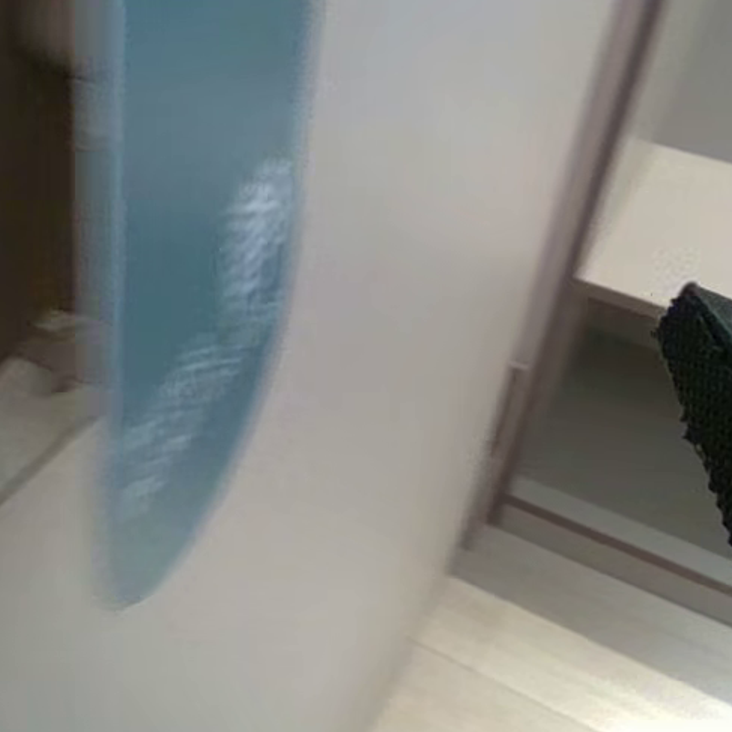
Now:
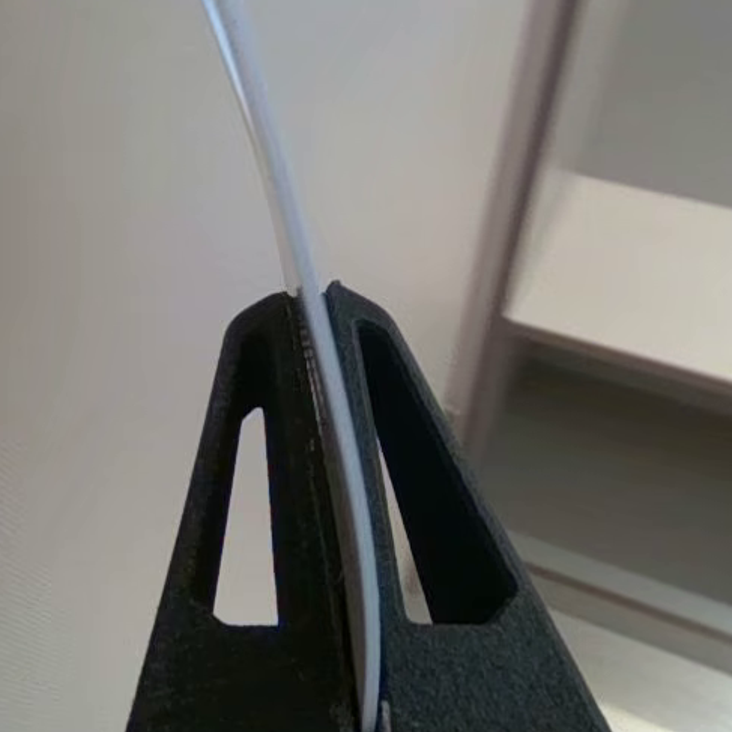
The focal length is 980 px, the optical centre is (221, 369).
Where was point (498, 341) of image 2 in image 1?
[568, 302]
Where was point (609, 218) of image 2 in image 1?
[688, 189]
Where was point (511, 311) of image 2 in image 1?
[584, 272]
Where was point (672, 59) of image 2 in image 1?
out of view
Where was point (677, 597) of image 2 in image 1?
out of view
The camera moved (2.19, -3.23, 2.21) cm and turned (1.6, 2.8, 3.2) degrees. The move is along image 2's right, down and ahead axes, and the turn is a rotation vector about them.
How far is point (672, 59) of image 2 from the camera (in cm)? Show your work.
Same point in image 1: out of view, so can't triangulate
Estimated depth ≈ 126.7 cm
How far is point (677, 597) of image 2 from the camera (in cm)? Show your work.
Same point in image 1: out of view, so can't triangulate
Estimated depth ≈ 120.7 cm
